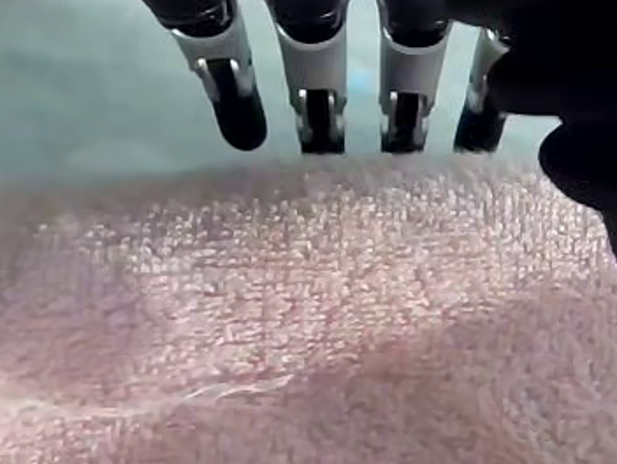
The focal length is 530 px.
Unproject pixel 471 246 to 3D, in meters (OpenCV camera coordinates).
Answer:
(0.047, 0.004, 0.146)

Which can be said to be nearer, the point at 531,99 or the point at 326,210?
the point at 531,99

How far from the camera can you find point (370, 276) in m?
0.142

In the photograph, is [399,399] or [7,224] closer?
[399,399]

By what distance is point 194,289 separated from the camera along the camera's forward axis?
144 millimetres

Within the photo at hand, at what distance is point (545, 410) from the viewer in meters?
0.122

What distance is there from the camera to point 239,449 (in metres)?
0.124

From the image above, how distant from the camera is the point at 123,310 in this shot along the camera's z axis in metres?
0.144

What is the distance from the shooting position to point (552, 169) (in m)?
0.066

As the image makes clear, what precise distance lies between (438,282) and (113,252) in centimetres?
9.1

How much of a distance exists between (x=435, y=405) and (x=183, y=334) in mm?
67

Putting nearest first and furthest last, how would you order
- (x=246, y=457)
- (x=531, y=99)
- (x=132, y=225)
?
1. (x=531, y=99)
2. (x=246, y=457)
3. (x=132, y=225)

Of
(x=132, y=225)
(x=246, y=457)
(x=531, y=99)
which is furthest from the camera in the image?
(x=132, y=225)

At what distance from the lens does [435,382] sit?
12.8 centimetres

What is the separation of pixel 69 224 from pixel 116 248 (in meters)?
0.017

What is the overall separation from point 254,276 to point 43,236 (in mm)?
62

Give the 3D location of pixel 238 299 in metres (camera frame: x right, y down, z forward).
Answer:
(-0.019, 0.018, 0.142)

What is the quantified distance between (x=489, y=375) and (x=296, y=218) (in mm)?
68

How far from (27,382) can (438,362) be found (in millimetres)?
106

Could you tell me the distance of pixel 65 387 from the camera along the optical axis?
0.449 ft

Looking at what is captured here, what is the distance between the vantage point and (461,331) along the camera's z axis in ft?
0.441

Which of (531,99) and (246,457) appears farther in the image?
(246,457)

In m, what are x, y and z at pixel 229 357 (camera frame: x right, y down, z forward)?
(-0.020, 0.032, 0.135)
